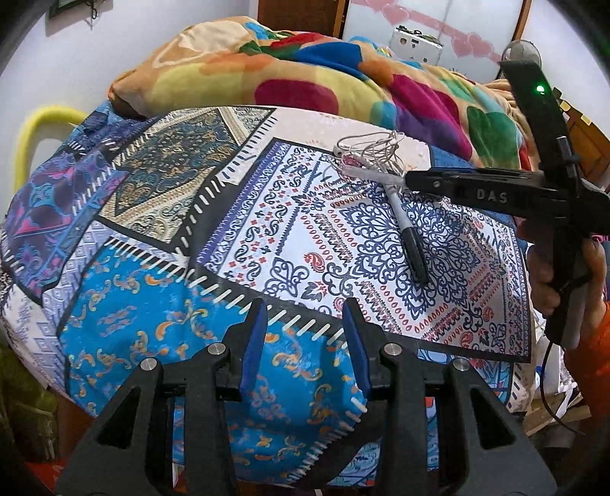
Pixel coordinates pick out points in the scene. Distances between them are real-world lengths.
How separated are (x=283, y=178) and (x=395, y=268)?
129mm

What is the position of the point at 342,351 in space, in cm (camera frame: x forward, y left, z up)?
(13.8, -2.3, -6.7)

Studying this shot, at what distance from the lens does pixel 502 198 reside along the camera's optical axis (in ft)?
0.30

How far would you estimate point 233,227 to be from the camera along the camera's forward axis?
0.18 meters

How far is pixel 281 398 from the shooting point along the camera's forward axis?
4.77 inches

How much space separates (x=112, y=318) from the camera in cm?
12.7

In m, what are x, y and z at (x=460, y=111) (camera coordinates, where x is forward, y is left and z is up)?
(0.309, -0.287, 0.250)

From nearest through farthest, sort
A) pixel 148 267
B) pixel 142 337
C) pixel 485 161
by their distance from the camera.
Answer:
1. pixel 142 337
2. pixel 148 267
3. pixel 485 161

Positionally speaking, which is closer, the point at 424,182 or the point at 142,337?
the point at 142,337

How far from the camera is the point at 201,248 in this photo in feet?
0.54

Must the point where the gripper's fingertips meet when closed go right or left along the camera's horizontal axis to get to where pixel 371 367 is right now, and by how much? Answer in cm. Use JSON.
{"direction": "right", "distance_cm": 2.3}

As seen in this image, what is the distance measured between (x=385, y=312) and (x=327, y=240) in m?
0.07

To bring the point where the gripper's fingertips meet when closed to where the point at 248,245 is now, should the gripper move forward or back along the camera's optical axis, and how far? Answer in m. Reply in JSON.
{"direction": "forward", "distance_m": 0.041}

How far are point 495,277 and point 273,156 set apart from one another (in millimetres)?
262

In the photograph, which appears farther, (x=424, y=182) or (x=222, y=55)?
(x=222, y=55)

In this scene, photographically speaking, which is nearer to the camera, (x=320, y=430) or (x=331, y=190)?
(x=320, y=430)

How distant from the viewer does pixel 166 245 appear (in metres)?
0.17

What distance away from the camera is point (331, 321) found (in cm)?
14.8

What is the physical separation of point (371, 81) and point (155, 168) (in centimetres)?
36.4

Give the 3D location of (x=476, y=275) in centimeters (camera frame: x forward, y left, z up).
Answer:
(17.7, -16.1, -2.8)

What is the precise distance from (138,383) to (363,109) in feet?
1.34

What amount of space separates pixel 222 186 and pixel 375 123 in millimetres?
271

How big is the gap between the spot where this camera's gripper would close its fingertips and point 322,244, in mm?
61

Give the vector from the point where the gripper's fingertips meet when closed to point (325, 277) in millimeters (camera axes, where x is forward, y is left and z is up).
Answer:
(33, -14, 13)

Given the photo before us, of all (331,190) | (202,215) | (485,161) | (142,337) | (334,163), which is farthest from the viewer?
(485,161)

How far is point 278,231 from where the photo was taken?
17.9 cm

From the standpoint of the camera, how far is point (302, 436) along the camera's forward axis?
11.1 cm
